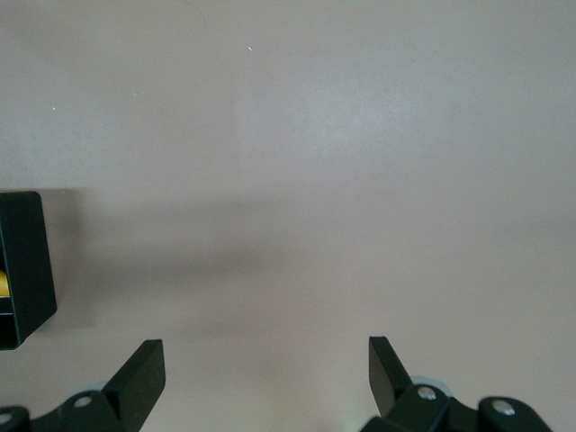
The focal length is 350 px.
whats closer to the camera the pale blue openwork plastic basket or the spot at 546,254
Not in frame.

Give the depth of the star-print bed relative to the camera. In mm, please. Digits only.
Not in the image.

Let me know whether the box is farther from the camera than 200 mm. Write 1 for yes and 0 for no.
1

